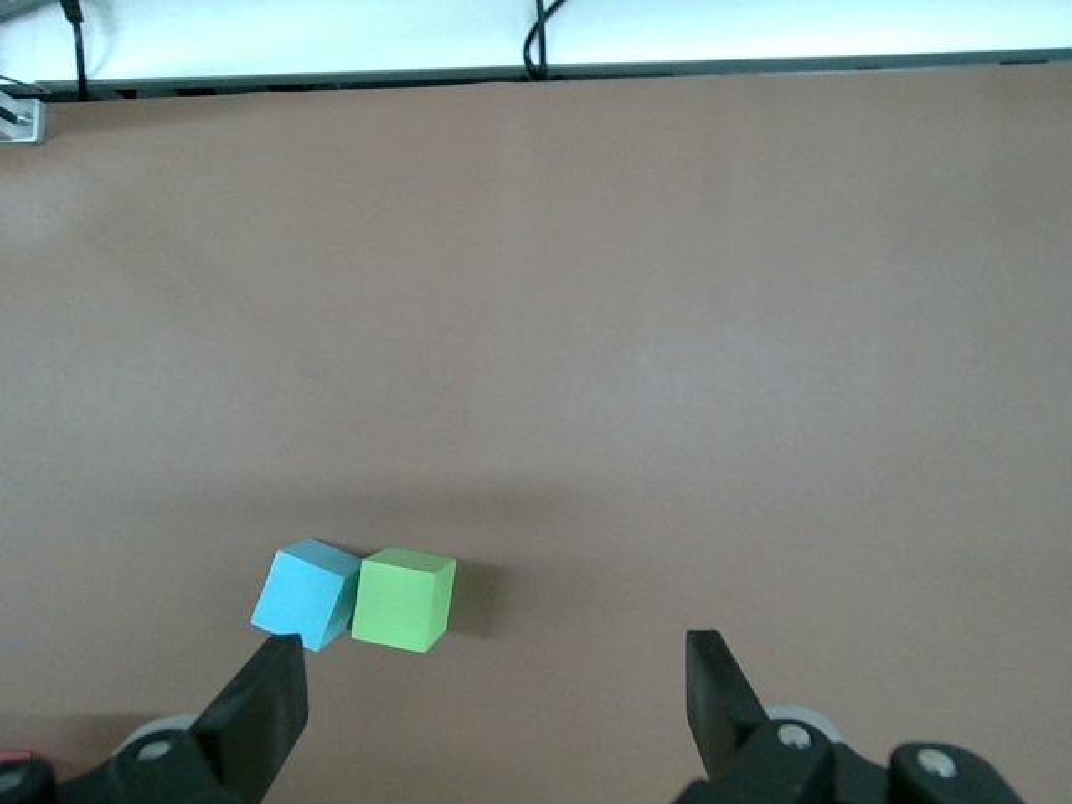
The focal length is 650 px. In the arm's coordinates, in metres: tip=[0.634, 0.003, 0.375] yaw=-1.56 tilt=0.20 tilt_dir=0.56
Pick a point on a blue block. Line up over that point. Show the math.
Blue block: pixel (310, 587)
Where the gripper would land: (571, 501)
Gap right in the image ≈ -0.198 m
Gap up in the image ≈ -0.059 m
Image right, in the arm's axes = (cos(yaw), sin(yaw)) = (cos(-1.56), sin(-1.56)) = (0.011, -1.000)
Image up, in the arm's axes = (-sin(yaw), cos(yaw)) = (1.000, 0.011)
Move = gap right × image right + gap up × image up = -0.198 × (0.011, -1.000) + (-0.059) × (1.000, 0.011) = (-0.061, 0.197) m
Target = tip + move = (0.634, 0.003) + (-0.061, 0.197) = (0.573, 0.200) m
Distance to move = √((-0.061)² + 0.197²) = 0.206 m
Already lined up (within 0.02 m)? 0.206 ≥ 0.02, so no
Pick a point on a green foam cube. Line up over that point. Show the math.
Green foam cube: pixel (407, 585)
Where the gripper would land: (571, 501)
Gap right in the image ≈ -0.121 m
Gap up in the image ≈ -0.057 m
Image right, in the arm's axes = (cos(yaw), sin(yaw)) = (cos(-1.56), sin(-1.56)) = (0.011, -1.000)
Image up, in the arm's axes = (-sin(yaw), cos(yaw)) = (1.000, 0.011)
Move = gap right × image right + gap up × image up = -0.121 × (0.011, -1.000) + (-0.057) × (1.000, 0.011) = (-0.058, 0.120) m
Target = tip + move = (0.634, 0.003) + (-0.058, 0.120) = (0.576, 0.123) m
Distance to move = √((-0.058)² + 0.120²) = 0.133 m
Already lined up (within 0.02 m)? 0.133 ≥ 0.02, so no
